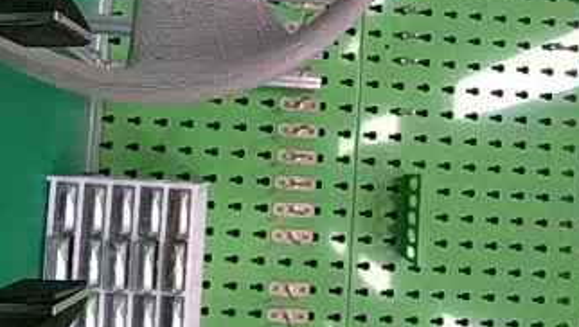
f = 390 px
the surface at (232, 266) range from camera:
71.9 cm
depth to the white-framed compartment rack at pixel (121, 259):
54.9 cm
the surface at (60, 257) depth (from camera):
53.7 cm
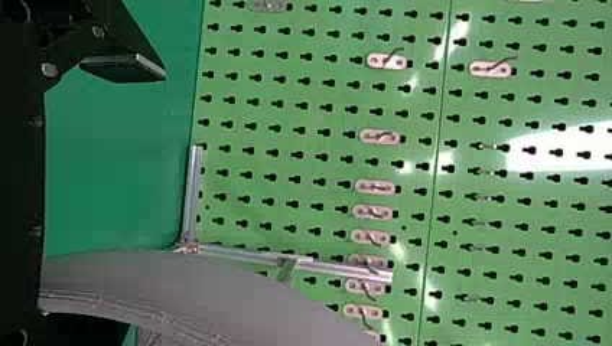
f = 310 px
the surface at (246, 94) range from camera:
63.6 cm
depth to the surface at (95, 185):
39.6 cm
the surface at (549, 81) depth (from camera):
59.4 cm
